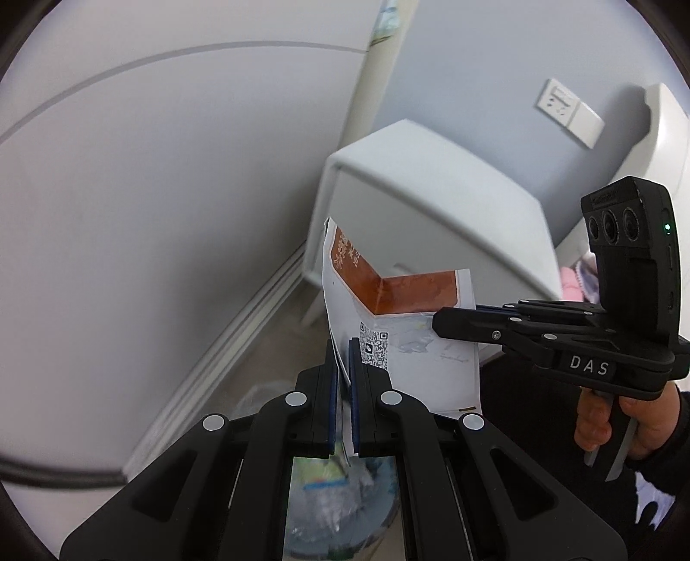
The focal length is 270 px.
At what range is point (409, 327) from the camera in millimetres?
158

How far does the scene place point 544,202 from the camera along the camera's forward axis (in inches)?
20.17

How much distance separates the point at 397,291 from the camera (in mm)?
170

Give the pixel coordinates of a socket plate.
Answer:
[569, 110]

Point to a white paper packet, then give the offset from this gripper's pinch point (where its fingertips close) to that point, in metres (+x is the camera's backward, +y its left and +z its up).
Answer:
(413, 358), offset (-0.018, -0.042, -0.011)

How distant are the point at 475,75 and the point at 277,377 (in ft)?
2.91

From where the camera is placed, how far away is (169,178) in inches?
7.60

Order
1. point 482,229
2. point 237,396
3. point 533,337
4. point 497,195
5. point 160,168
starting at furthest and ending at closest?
point 237,396
point 497,195
point 482,229
point 160,168
point 533,337

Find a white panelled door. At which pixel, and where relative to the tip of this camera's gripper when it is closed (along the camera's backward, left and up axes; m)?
(130, 194), offset (-0.027, 0.176, 0.106)

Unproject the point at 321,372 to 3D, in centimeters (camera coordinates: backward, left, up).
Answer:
(-9.5, 0.8, -3.4)

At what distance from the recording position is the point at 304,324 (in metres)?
0.77

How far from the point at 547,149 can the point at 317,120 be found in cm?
52.5

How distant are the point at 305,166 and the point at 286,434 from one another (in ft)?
1.54

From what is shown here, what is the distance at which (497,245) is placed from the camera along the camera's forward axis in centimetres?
30.5

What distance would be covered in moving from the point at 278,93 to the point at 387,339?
307mm

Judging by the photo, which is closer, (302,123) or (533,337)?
(533,337)

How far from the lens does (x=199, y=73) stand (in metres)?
0.15

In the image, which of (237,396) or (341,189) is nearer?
(341,189)

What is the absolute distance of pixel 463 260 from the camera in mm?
330

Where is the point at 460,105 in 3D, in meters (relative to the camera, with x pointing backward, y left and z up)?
(-0.466, -0.269, 0.399)
